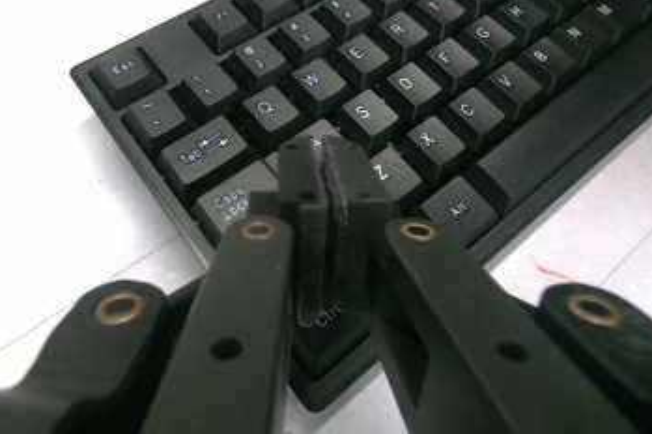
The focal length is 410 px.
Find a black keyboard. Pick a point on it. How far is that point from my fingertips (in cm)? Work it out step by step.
Where the fingertips would meet: pixel (305, 191), depth ≈ 10.8 cm
Black keyboard: pixel (486, 83), depth ≈ 13.3 cm
Ahead = object depth - fingertip depth = 13.3 - 10.8 = 2.5 cm
Right of the fingertips ≈ 6.1 cm
Down from the fingertips ≈ -3.7 cm
Straight-line distance = sqrt(ahead^2 + right^2 + down^2) = sqrt(2.5^2 + 6.1^2 + (-3.7)^2) = 7.6 cm
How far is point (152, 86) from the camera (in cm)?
12.9
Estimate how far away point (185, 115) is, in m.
0.123
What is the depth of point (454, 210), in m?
0.112
